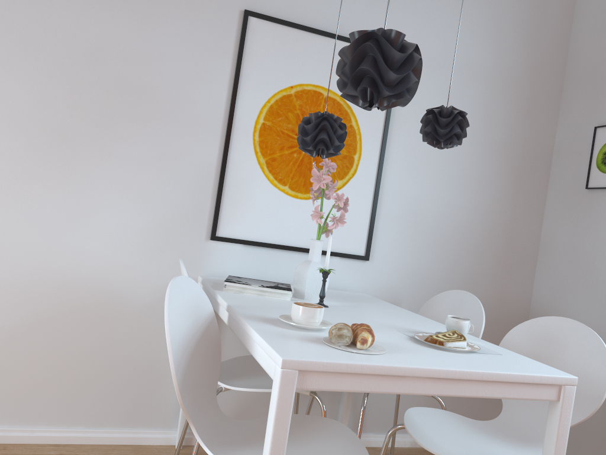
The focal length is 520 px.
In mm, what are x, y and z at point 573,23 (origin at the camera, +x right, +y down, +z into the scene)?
(1606, -1110, 2940)

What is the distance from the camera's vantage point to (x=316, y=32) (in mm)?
2475

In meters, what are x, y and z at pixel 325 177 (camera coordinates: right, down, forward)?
(0.15, -0.18, 2.10)

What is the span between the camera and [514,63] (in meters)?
2.84

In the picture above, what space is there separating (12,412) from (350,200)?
1745mm

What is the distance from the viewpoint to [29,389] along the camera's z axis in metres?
2.18

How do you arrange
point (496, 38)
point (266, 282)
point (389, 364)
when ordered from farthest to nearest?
point (496, 38), point (266, 282), point (389, 364)

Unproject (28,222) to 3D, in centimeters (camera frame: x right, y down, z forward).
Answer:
(-106, 0, 215)

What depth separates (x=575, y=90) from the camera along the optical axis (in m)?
2.86

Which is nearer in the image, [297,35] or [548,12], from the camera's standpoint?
[297,35]

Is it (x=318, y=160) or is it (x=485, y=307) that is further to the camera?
(x=485, y=307)

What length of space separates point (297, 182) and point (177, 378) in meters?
1.38

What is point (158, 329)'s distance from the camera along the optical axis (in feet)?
7.64

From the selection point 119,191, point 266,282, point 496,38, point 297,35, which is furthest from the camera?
point 496,38

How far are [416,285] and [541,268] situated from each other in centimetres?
77

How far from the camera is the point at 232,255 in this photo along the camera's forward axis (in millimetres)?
2416

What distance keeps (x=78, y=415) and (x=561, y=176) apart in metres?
2.70

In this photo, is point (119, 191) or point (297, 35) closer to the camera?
point (119, 191)

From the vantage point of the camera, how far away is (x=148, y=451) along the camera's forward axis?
226 centimetres

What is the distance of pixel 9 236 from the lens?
83.9 inches

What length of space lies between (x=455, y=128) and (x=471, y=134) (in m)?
0.98

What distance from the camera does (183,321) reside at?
1.45 metres

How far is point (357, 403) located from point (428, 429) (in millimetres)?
958
